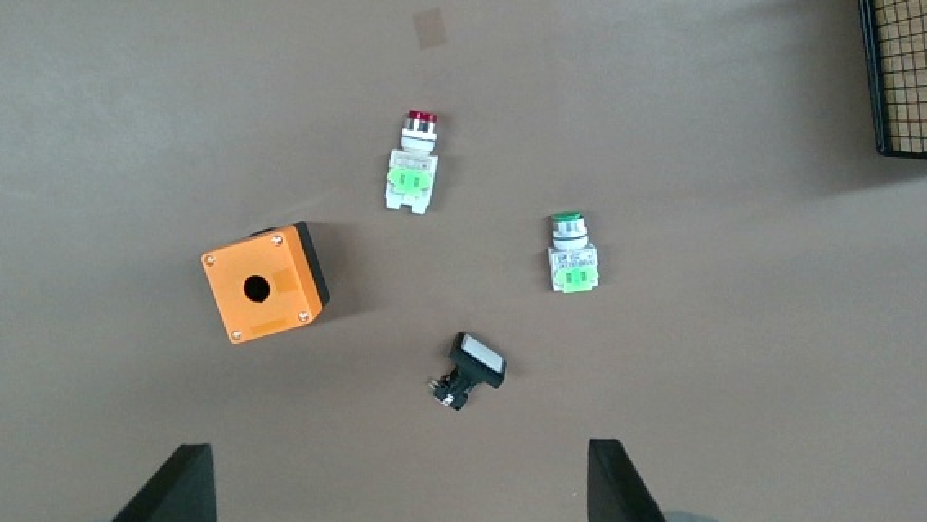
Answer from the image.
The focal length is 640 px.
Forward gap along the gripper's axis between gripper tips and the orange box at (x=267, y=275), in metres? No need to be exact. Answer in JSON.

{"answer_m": 0.33}

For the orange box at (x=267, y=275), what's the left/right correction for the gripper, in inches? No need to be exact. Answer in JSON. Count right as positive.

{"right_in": -5}

